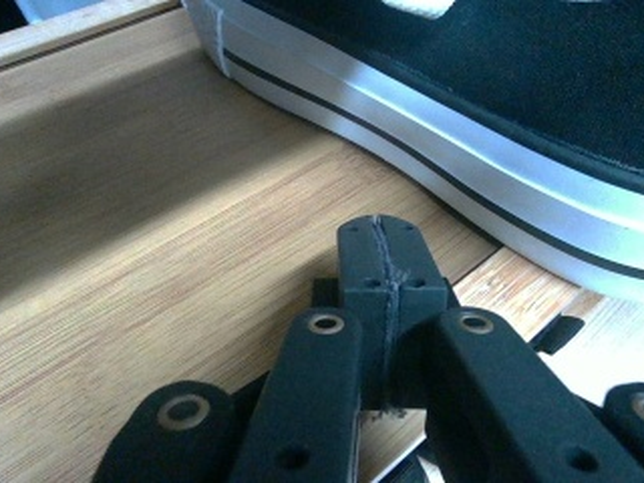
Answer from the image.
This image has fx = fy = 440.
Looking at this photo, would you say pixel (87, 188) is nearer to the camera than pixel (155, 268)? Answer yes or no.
No.
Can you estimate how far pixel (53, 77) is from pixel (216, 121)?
~7.7 cm.
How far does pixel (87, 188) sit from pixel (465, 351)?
~12.8 cm.
